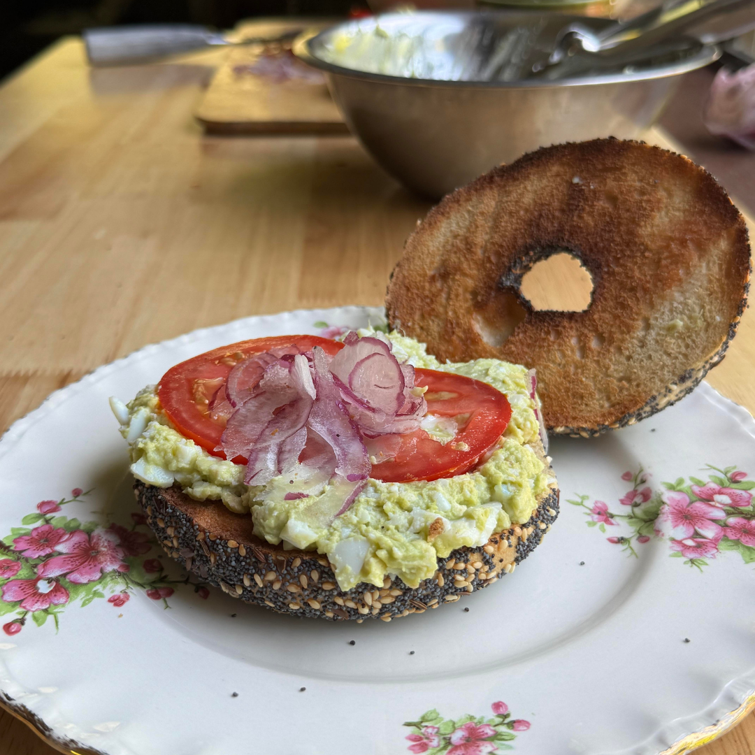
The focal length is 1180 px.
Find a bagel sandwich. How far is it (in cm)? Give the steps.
Position in the image: (340, 520)
Edges: (132, 463), (555, 487)
Span in the image = sqrt((555 - 132)^2 + (487 - 463)^2) = 424 px
Physical span ≈ 10.8 cm
Depth = focal length * physical span / span in the image = 1180 * 10.8 / 424 = 30.1 cm
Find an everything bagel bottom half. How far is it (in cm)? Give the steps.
Position in the image: (312, 571)
Edges: (158, 540), (511, 571)
Span in the image = sqrt((511 - 158)^2 + (571 - 540)^2) = 354 px
Physical span ≈ 9.0 cm
Depth = focal length * physical span / span in the image = 1180 * 9.0 / 354 = 30.0 cm
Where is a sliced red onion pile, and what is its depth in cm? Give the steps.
Position in the image: (318, 415)
Edges: (224, 430), (423, 398)
Span in the image = sqrt((423 - 224)^2 + (430 - 398)^2) = 202 px
Physical span ≈ 5.2 cm
Depth = focal length * physical span / span in the image = 1180 * 5.2 / 202 = 30.4 cm
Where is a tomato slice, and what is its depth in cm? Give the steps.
Position in the image: (414, 447)
Edges: (160, 384), (501, 432)
Span in the image = sqrt((501 - 160)^2 + (432 - 384)^2) = 344 px
Physical span ≈ 9.2 cm
Depth = focal length * physical span / span in the image = 1180 * 9.2 / 344 = 31.6 cm
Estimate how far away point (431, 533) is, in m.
0.283
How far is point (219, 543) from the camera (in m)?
0.301
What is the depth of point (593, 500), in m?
0.347
